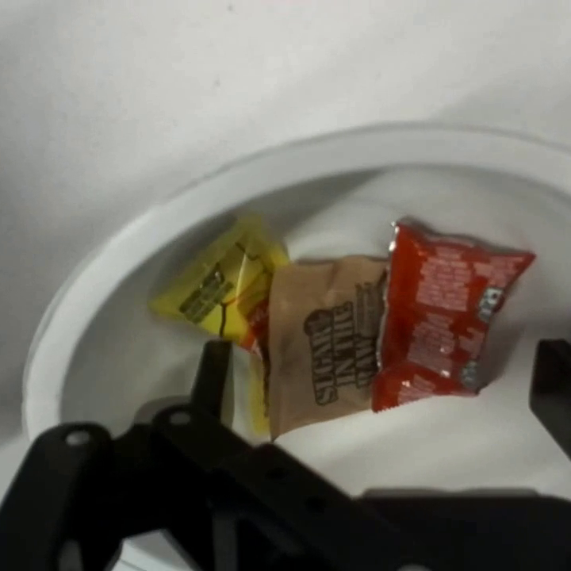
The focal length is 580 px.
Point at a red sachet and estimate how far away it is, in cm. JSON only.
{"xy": [454, 274], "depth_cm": 16.0}
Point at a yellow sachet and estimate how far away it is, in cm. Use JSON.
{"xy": [215, 298], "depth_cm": 15.6}
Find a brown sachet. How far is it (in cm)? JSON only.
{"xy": [327, 292], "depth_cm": 16.4}
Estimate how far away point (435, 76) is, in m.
0.14
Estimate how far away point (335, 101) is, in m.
0.14
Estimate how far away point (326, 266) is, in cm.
16.2
